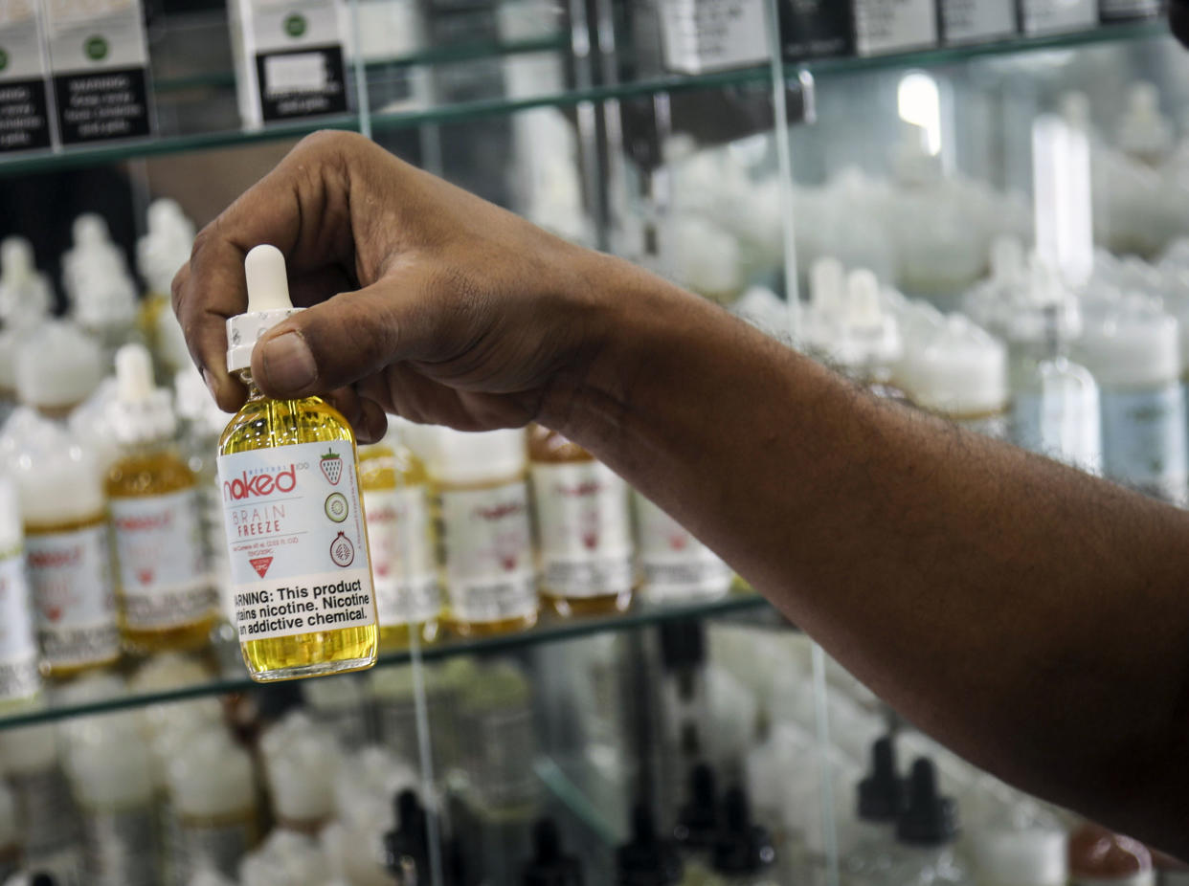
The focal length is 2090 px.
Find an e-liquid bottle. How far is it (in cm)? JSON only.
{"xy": [290, 513], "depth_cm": 51.9}
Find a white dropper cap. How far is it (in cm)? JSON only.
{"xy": [259, 304], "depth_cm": 54.3}
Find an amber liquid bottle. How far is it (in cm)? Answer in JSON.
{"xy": [156, 520], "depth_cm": 76.8}
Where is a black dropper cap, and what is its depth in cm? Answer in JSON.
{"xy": [927, 810], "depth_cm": 83.2}
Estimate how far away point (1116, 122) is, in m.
1.062
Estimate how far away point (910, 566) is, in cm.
61.4
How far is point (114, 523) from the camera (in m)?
0.776
